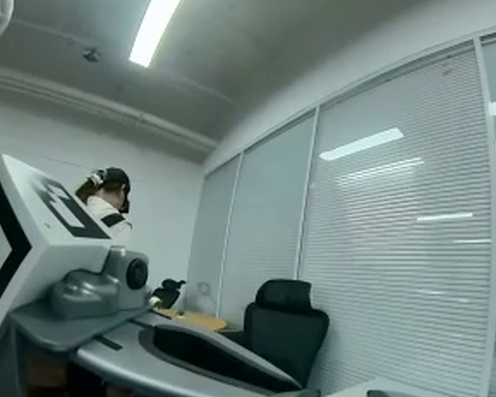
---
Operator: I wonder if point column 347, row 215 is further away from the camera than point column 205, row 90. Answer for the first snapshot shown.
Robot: no
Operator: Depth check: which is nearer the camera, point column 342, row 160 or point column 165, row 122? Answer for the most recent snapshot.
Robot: point column 342, row 160
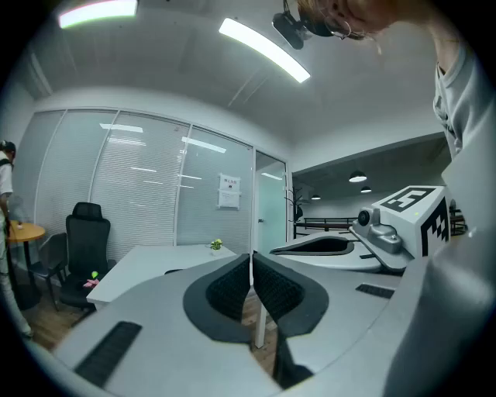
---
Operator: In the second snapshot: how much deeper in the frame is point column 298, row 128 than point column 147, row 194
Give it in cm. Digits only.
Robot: 145
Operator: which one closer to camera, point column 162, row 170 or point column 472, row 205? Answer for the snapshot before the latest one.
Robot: point column 472, row 205
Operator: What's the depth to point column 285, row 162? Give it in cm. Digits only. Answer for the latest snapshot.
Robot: 244
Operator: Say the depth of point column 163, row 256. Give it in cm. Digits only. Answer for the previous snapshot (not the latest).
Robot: 323
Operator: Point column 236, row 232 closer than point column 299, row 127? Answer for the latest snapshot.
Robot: yes
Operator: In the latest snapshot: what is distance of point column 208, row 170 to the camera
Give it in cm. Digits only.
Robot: 148
